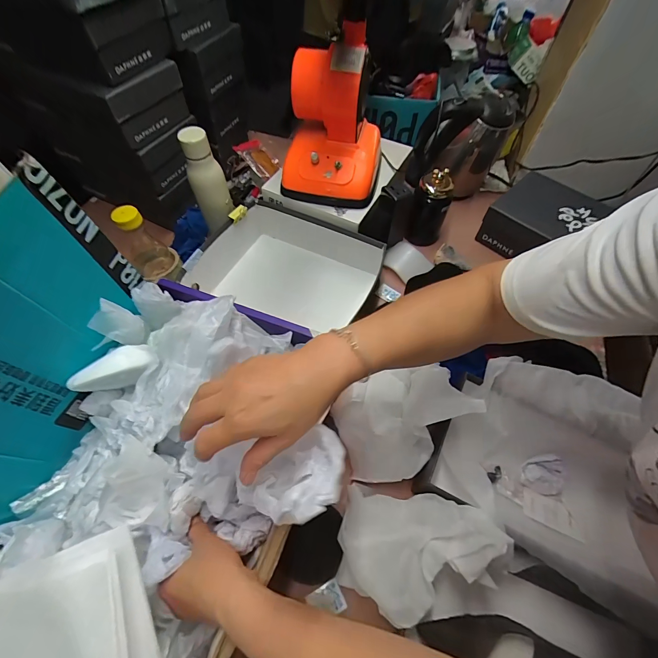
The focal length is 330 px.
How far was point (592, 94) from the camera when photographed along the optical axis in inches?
27.25

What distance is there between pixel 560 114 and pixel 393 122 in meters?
0.39

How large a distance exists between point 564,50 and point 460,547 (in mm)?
1124

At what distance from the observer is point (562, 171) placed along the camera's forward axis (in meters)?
0.78

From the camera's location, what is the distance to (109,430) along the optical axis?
1.366 ft

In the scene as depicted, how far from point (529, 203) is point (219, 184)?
638 millimetres

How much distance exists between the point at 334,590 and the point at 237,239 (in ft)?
2.55

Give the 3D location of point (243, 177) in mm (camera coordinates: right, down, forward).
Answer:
(-208, -370, 809)

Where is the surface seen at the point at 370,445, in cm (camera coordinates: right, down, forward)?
(5.9, 16.6, 47.4)

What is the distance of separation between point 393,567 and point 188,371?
34.1cm

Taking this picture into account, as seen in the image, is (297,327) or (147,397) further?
(297,327)

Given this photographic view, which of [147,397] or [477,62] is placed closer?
[147,397]

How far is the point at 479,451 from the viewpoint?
0.51 meters

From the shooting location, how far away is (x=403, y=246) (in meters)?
0.71

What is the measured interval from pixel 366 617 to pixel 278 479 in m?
0.28

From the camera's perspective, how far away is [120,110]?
21.52 inches

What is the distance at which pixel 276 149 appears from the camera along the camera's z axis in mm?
1009

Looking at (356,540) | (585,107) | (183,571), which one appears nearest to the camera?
(183,571)

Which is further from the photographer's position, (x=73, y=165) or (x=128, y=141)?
(x=73, y=165)

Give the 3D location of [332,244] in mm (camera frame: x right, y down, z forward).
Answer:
(8, -177, 694)

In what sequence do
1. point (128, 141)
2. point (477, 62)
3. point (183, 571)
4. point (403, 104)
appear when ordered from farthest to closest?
point (477, 62) → point (403, 104) → point (128, 141) → point (183, 571)

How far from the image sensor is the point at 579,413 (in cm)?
45.2

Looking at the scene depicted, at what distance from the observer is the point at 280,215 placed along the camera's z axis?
2.273ft
